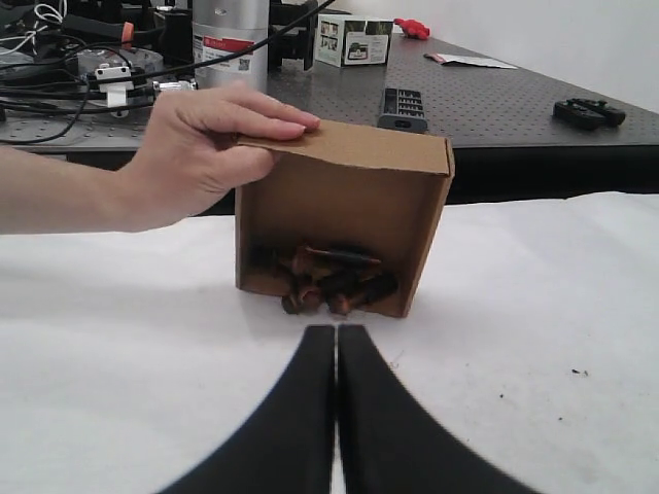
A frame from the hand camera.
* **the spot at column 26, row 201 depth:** 33.9 cm
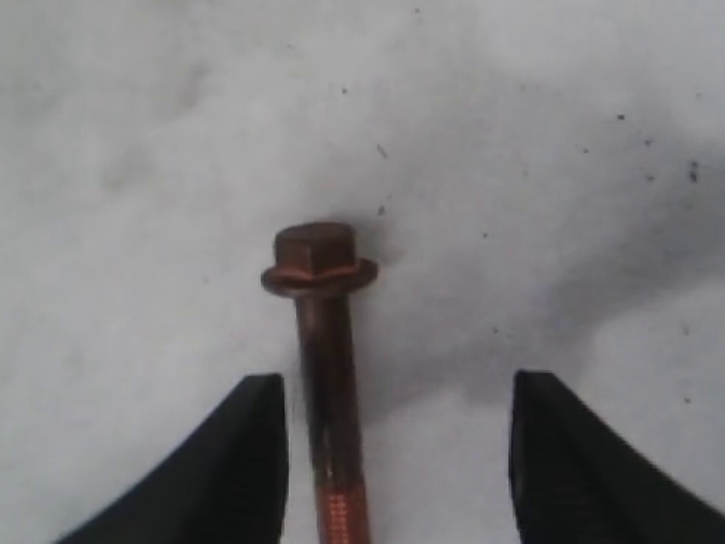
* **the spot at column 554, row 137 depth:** 13.5 cm
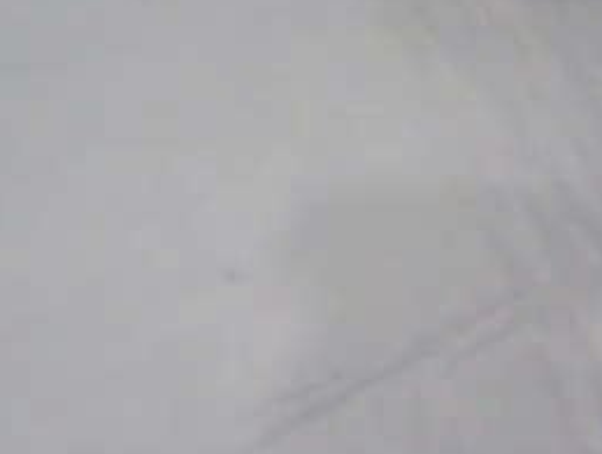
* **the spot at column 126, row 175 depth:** 33.5 cm
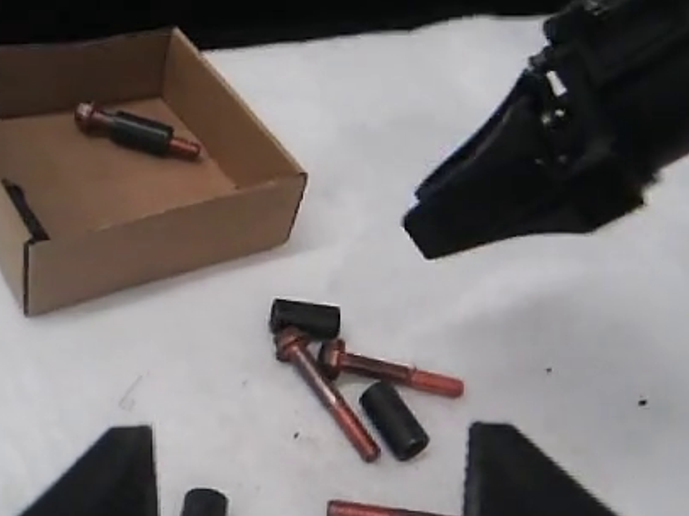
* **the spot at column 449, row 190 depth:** 30.6 cm
